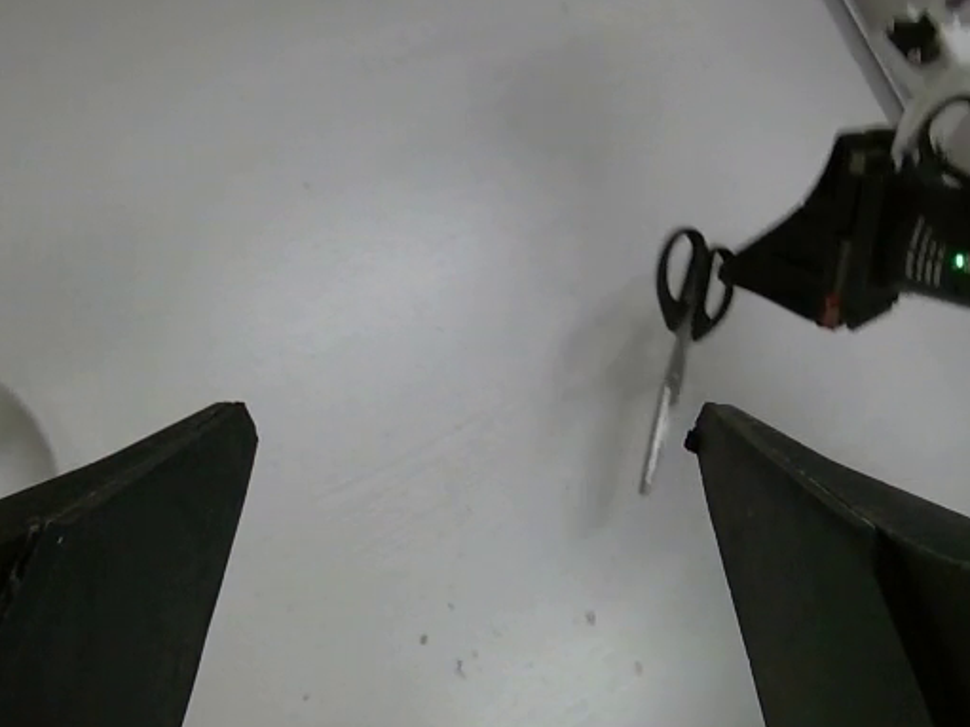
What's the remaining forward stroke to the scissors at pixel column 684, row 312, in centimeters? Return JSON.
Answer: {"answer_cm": 23}
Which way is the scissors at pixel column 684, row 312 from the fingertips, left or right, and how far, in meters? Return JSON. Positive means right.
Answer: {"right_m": 0.12}
